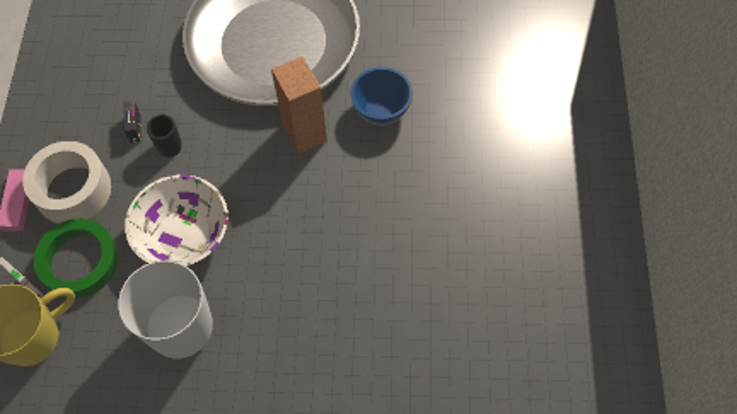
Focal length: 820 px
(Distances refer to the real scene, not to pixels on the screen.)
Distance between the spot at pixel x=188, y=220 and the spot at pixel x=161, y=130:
0.146 metres
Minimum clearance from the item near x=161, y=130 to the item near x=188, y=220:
0.055 metres
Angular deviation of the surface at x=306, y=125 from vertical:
0°
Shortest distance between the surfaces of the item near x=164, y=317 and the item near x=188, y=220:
0.019 metres
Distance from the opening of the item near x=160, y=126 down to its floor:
0.052 metres
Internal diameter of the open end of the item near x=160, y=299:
0.098 metres
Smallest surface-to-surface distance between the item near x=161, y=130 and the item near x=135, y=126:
0.024 metres
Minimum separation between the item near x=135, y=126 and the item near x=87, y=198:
0.052 metres
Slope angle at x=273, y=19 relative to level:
0°
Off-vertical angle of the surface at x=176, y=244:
89°
